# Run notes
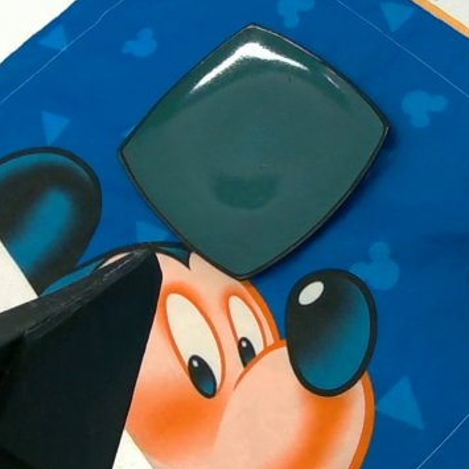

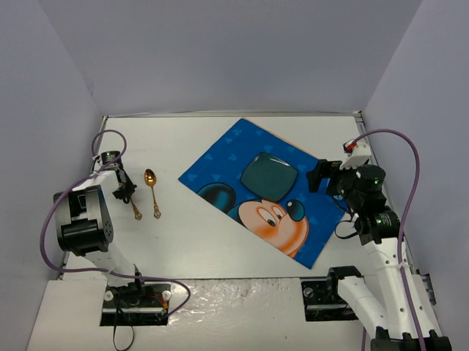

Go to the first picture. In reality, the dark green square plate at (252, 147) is 184 mm wide.
